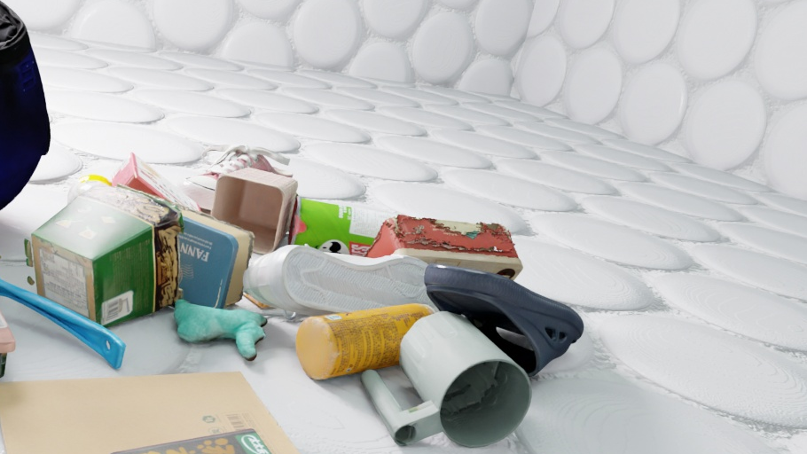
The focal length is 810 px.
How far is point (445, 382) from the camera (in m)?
0.67
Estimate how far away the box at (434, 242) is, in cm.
97.4
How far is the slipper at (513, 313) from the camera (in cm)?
82.5
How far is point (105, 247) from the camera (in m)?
0.73
